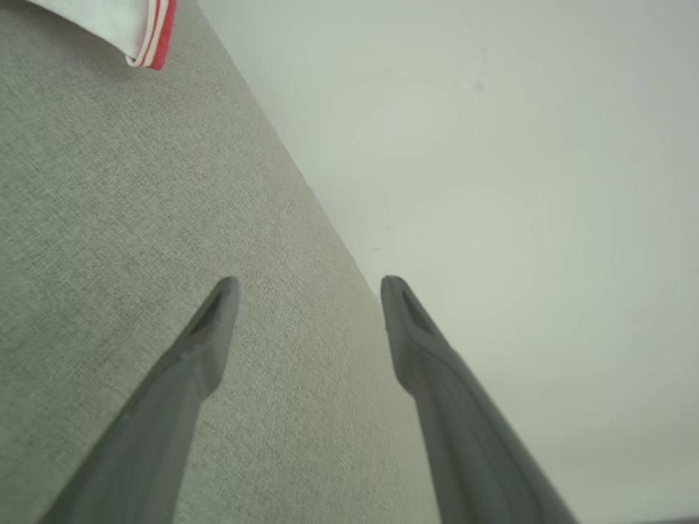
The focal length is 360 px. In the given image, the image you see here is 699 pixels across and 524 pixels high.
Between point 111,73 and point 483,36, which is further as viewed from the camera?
point 483,36

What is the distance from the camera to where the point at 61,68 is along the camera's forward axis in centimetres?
15.5

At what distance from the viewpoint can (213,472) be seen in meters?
0.160

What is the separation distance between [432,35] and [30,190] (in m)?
0.540

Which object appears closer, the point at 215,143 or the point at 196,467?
the point at 196,467

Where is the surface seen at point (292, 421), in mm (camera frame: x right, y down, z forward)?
(-37, 104, 220)

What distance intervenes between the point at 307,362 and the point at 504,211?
51.3cm

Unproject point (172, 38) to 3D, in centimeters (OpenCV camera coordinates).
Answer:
(-13.4, -17.1, 25.6)

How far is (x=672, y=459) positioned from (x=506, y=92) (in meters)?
1.090

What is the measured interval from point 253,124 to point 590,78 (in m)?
0.497

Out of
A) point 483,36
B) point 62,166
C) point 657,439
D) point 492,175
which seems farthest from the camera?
point 657,439

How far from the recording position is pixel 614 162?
600 mm

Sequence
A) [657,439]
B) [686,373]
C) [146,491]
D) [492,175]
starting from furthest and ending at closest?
[657,439]
[686,373]
[492,175]
[146,491]

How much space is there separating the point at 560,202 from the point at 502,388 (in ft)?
1.543

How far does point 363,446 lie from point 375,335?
14.5cm

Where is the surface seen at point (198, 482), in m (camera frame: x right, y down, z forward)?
(-0.070, 0.104, 0.152)

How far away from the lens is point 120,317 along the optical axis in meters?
0.143

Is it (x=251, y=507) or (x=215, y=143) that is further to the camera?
(x=215, y=143)

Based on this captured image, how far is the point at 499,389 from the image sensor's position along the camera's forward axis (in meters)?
0.872

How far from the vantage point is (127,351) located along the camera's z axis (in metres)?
0.141

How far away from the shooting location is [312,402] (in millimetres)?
247

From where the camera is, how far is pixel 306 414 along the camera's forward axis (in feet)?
0.775

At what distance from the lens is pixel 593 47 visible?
51.8cm
